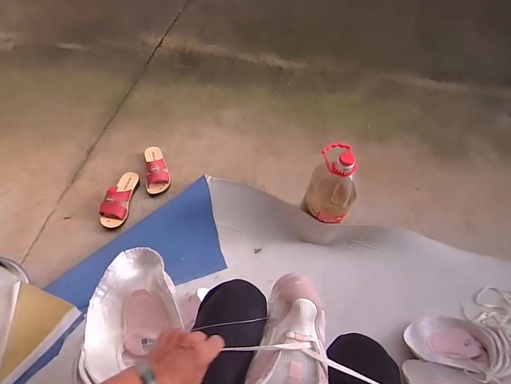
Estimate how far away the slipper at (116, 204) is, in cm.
105.0
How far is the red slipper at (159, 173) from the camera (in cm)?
114.2
